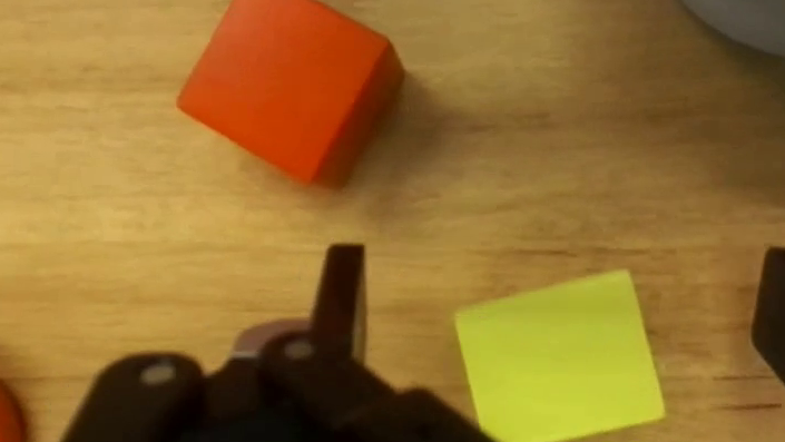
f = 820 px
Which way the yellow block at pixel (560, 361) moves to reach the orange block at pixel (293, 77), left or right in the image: left.
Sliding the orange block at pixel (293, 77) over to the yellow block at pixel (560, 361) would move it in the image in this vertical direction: down.
